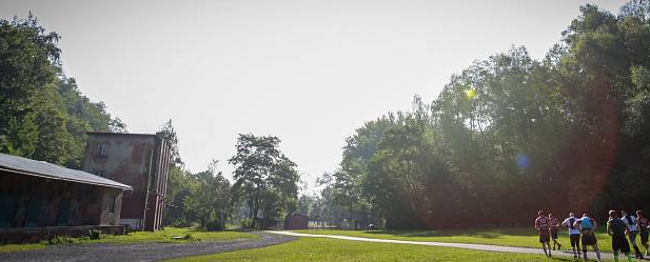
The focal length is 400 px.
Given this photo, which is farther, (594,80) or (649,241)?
(594,80)

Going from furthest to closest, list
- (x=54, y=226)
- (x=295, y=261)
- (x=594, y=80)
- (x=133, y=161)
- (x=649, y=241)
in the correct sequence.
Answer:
(x=133, y=161) > (x=594, y=80) > (x=54, y=226) > (x=649, y=241) > (x=295, y=261)

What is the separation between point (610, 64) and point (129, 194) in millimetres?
59908

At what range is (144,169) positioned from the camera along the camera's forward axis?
54904mm

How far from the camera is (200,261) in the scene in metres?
17.3

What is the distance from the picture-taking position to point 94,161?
55.2 meters

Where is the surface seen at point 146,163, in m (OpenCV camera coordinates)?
(-22.99, 4.21, 55.08)

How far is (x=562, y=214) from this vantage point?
4914 centimetres

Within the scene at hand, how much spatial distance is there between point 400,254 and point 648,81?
3262 centimetres

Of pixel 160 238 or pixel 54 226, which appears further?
pixel 160 238

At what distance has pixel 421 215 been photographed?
62952mm

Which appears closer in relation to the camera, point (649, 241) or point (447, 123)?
point (649, 241)

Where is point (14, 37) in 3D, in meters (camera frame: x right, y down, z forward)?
(-41.12, -12.58, 57.17)

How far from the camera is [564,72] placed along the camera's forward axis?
48.4 m

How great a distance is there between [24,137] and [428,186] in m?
57.4

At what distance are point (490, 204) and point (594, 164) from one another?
14.3m

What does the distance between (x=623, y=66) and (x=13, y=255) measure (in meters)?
54.1

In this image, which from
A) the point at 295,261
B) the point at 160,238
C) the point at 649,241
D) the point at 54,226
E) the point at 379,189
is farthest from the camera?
the point at 379,189

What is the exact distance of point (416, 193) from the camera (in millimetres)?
63933

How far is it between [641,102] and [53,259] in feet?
150

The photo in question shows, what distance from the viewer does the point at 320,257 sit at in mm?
18962

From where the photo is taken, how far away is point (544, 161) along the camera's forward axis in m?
48.6

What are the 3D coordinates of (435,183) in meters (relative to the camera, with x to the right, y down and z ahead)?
(16.88, 7.94, 59.99)
